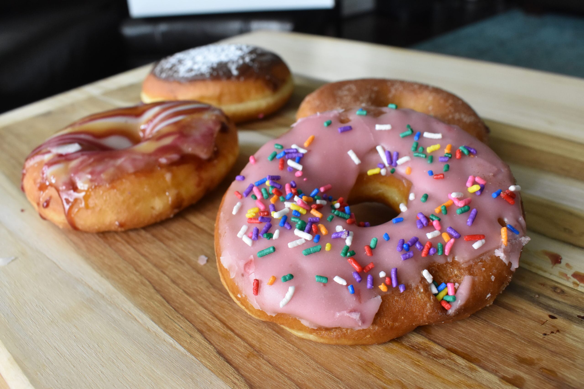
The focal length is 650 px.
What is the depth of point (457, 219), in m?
0.20
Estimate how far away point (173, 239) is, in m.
0.24
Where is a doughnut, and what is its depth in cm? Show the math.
Position in the image: (353, 255)
Opposite edges: (215, 248), (521, 204)
Size in the image = √((521 - 215)² + (248 - 204)²) = 309 px
Physical size ≈ 9.7 cm
Depth = focal length × physical size / size in the image = 650 × 9.7 / 309 = 20.4 cm
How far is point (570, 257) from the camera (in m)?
0.22
